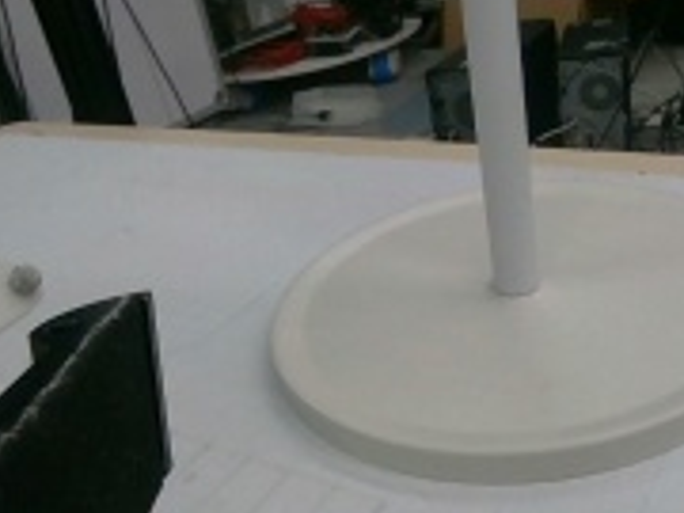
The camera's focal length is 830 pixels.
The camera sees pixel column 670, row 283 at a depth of 0.313 m.
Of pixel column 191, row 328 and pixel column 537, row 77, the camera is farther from pixel column 537, row 77.
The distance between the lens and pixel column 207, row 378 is 0.345 m.
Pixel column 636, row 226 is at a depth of 0.360 m.
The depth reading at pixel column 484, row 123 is 0.302 m.
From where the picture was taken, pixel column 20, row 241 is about 0.533 m away.
